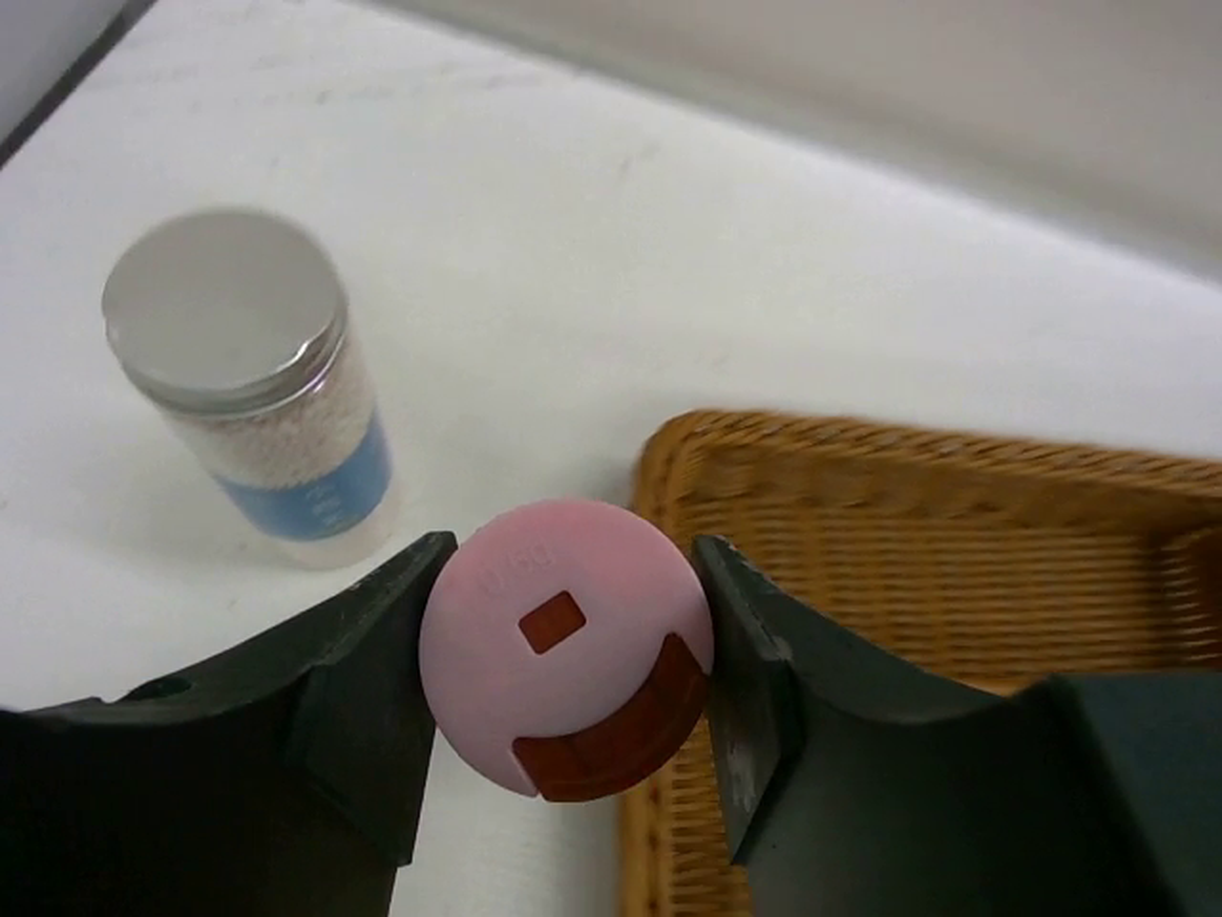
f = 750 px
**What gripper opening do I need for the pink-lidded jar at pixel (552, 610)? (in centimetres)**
4.4 centimetres or so.

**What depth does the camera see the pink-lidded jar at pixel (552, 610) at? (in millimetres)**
Around 111 millimetres.

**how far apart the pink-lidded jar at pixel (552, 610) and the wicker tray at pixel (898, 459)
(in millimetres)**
Close to 234 millimetres.

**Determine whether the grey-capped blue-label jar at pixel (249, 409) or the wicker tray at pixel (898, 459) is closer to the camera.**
Going with the grey-capped blue-label jar.

